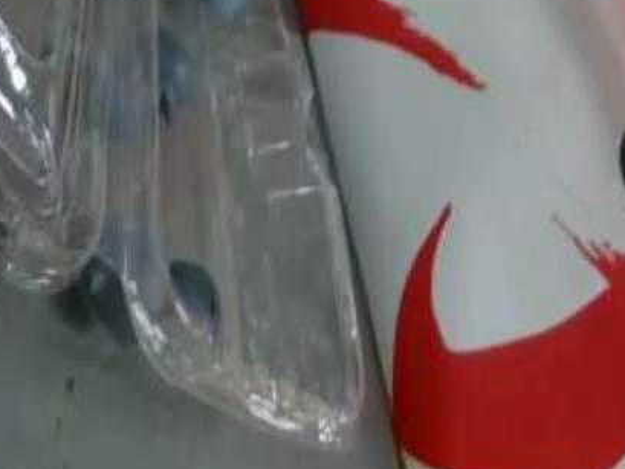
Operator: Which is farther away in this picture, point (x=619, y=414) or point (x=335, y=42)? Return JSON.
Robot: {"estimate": "point (x=335, y=42)"}
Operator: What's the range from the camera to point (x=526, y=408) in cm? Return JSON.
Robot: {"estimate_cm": 36.7}
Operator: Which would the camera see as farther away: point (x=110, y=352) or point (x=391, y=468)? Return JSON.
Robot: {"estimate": "point (x=391, y=468)"}
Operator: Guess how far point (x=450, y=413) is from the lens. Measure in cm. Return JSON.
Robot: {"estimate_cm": 37.7}
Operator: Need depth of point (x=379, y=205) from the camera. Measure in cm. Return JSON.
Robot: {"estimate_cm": 39.9}
